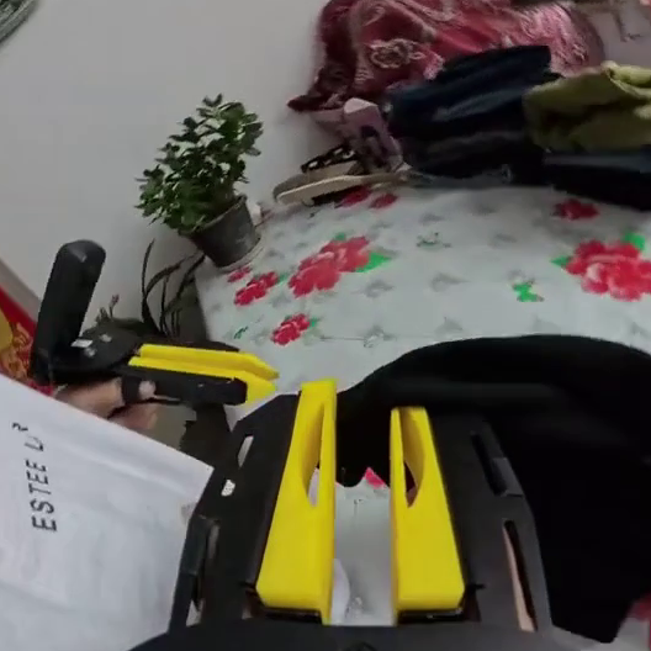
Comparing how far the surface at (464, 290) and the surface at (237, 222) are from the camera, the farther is the surface at (237, 222).
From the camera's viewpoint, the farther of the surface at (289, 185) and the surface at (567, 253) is the surface at (289, 185).
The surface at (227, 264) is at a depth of 114.9cm.
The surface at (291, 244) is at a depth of 107.1cm.
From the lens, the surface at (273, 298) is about 86.5cm away.
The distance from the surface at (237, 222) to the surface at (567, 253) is 91.1cm.
